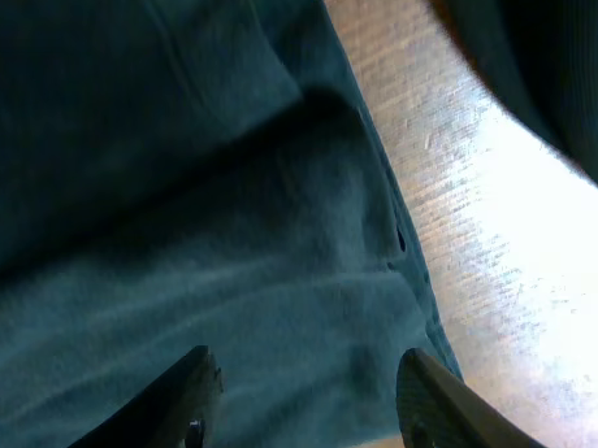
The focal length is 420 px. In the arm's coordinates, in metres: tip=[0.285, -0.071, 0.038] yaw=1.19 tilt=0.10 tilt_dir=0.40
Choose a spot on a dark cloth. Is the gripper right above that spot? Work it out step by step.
Dark cloth: pixel (150, 213)
Where the gripper would land: (298, 275)
Error right in the picture ≈ -0.043 m
Error up in the picture ≈ 0.018 m
Picture right, in the arm's axes = (cos(yaw), sin(yaw)) = (cos(1.19), sin(1.19)) = (0.372, 0.928)
Picture up, in the arm's axes = (-sin(yaw), cos(yaw)) = (-0.928, 0.372)
Move = error right · picture right + error up · picture up = -0.043 · (0.372, 0.928) + 0.018 · (-0.928, 0.372) = (-0.033, -0.033) m
New position = tip + move = (0.285, -0.071) + (-0.033, -0.033) = (0.252, -0.104) m
Distance to move = √((-0.033)² + (-0.033)²) = 0.047 m
Lined up (within 0.02 m)? 0.047 ≥ 0.02, so no
